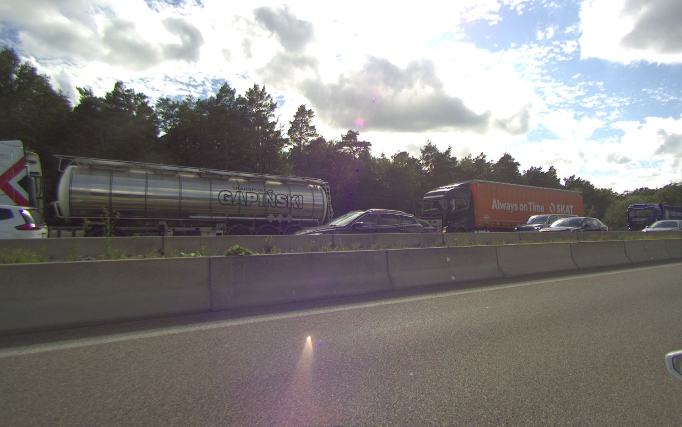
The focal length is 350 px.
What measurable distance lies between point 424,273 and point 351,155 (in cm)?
4974

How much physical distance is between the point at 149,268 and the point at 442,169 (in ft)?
224

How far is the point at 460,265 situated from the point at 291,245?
4.03 metres

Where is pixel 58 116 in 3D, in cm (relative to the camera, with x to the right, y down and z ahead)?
(-3458, -1154, 4242)

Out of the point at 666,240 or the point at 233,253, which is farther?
the point at 666,240

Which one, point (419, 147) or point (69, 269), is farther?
point (419, 147)

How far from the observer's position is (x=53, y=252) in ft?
18.1

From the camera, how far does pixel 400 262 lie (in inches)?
295

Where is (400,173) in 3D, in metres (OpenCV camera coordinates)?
(9.77, -7.09, 60.60)

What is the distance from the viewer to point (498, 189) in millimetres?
24890

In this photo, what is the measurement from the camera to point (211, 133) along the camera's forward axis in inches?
1636

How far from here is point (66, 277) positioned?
4.63m

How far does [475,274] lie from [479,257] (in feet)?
1.76

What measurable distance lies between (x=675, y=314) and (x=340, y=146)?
168ft

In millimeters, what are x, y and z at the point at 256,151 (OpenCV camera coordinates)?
(-12787, -9152, 51443)

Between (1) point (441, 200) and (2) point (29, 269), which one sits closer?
(2) point (29, 269)

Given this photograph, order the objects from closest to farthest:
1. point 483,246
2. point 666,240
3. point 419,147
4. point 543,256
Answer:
point 483,246
point 543,256
point 666,240
point 419,147

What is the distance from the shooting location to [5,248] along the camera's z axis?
509 centimetres

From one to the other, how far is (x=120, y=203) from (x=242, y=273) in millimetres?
10587

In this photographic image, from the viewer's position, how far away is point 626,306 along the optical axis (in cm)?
607

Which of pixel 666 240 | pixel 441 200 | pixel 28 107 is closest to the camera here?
pixel 666 240

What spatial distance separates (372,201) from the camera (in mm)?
56986

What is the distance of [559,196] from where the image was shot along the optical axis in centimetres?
2887
